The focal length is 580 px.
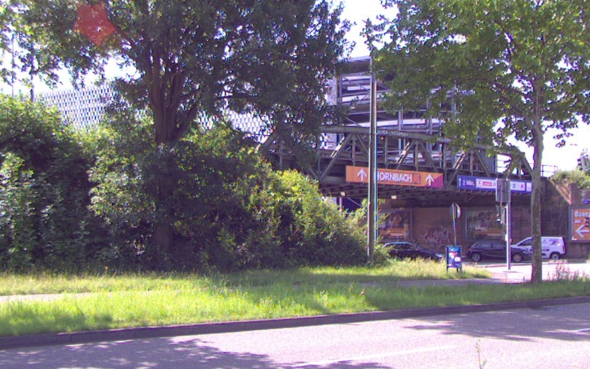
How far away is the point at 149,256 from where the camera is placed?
22.0 metres

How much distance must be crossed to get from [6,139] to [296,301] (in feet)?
57.4

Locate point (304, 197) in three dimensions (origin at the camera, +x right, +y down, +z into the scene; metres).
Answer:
(0.37, 0.57, 25.75)

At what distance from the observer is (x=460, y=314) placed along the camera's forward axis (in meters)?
12.1

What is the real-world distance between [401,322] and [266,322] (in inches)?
98.1

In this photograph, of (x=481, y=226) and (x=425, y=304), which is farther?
(x=481, y=226)

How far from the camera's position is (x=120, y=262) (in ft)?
68.1

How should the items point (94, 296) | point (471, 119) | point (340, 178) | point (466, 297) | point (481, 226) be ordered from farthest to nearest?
point (481, 226) → point (340, 178) → point (471, 119) → point (466, 297) → point (94, 296)

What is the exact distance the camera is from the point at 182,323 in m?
9.41

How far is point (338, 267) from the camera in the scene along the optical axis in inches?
927

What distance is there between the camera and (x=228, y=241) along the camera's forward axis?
79.3 feet

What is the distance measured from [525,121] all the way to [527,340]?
11619mm

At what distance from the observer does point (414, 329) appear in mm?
9790

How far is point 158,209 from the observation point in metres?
20.6

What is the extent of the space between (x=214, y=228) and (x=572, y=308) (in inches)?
605

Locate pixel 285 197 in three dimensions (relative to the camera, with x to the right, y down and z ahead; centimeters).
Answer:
(-46, 59, 2734)

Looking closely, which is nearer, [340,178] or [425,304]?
[425,304]

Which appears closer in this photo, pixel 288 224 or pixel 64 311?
pixel 64 311

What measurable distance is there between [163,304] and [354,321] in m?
3.57

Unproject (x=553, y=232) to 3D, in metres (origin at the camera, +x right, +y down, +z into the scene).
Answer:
(19.10, 3.49, 43.93)

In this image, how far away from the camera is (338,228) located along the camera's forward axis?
2677 centimetres

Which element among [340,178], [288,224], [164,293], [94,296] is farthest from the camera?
[340,178]

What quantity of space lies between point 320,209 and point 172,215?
8.82m
